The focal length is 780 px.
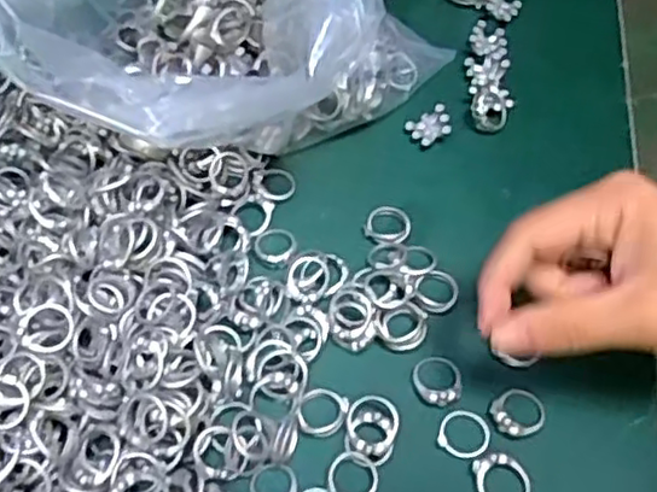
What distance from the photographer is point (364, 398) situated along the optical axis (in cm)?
32.6

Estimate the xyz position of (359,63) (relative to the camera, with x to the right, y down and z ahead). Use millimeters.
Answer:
(16, -93, 397)

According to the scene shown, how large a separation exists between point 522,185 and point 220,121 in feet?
0.538

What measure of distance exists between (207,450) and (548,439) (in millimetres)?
141

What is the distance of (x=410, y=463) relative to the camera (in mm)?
320

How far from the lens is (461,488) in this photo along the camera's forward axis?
0.317 m

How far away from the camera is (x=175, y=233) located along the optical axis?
1.153ft

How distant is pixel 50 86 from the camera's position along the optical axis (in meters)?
0.319

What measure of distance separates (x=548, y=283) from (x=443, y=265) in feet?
0.220

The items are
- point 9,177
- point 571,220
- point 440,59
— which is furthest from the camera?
point 440,59

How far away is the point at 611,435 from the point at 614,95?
19.4 centimetres

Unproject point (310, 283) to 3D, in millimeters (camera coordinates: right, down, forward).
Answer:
(-8, 17, 356)

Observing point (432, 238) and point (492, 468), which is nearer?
point (492, 468)

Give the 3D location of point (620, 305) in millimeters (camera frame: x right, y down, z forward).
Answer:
(103, 21, 280)

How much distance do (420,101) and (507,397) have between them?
166 mm

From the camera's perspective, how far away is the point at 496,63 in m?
0.428

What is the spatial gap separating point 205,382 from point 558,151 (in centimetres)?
21.6

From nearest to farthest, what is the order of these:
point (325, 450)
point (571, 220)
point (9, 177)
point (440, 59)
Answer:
point (571, 220), point (325, 450), point (9, 177), point (440, 59)

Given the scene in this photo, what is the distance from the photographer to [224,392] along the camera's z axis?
0.328 meters

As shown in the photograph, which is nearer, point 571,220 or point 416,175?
point 571,220

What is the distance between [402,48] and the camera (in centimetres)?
42.6

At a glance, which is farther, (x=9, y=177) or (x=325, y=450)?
(x=9, y=177)

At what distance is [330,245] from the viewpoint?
0.372 m
